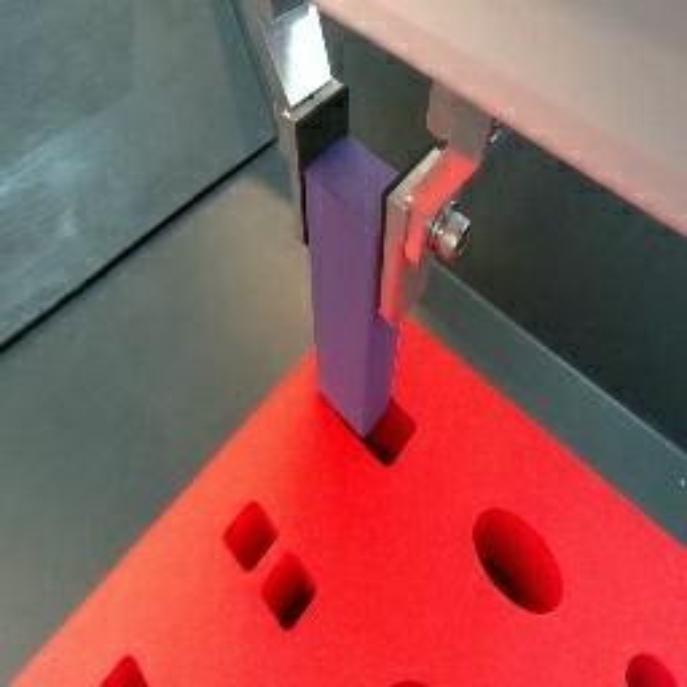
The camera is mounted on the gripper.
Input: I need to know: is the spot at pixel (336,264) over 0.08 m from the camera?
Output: Yes
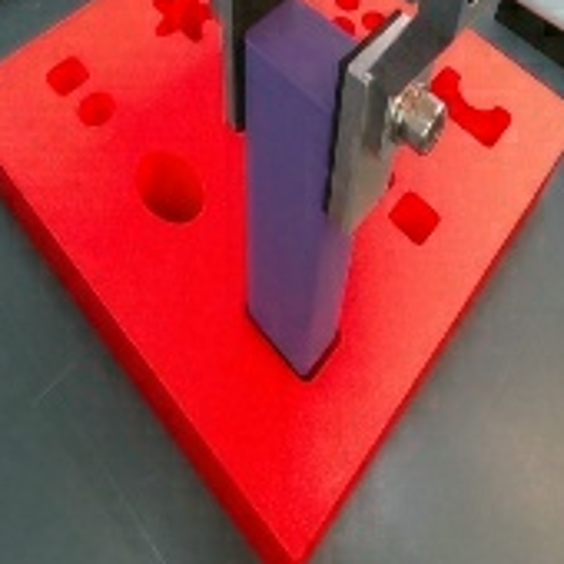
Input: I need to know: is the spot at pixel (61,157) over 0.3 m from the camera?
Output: No
